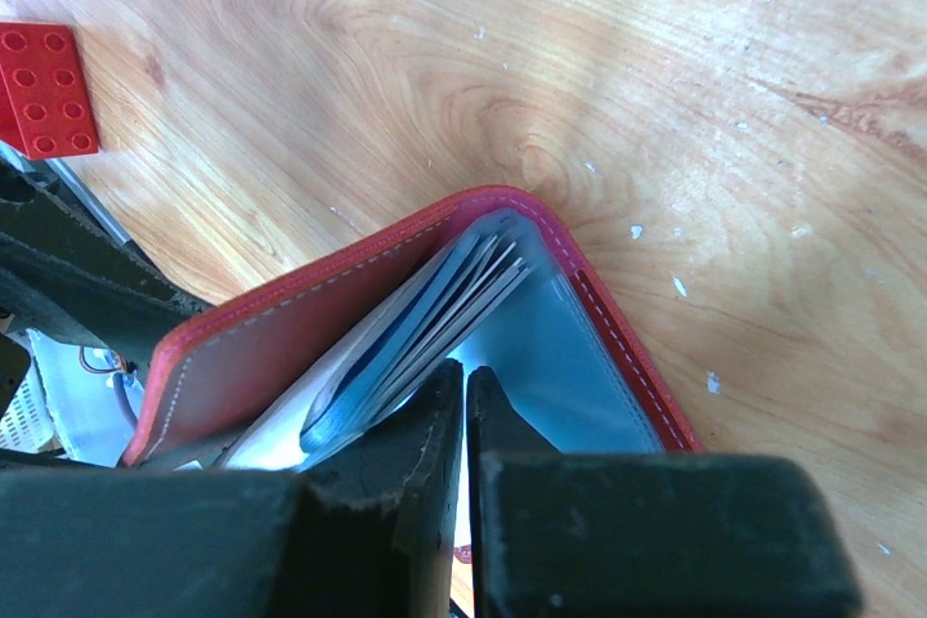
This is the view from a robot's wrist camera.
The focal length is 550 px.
Prompt: The card holder at (635, 415) is where the red cover at (274, 325) has to end up. Which way does it move, left or right? Answer in JSON.
Response: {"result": "right"}

Prompt: The small red ribbed block at (17, 57): move left or right to align with the gripper? Answer in JSON.
Response: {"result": "right"}

Prompt: Toward the small red ribbed block at (17, 57), does the card holder at (635, 415) need to move up or down in the image? Answer in JSON.
Response: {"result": "up"}

Prompt: Compared to the red cover at (274, 325), is the small red ribbed block at (17, 57) down or up on screen? Answer in JSON.
Response: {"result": "up"}

Prompt: Is the small red ribbed block at (17, 57) a place that the red cover at (274, 325) reaches by moving closer to the camera or farther from the camera? Answer in JSON.
Response: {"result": "farther"}

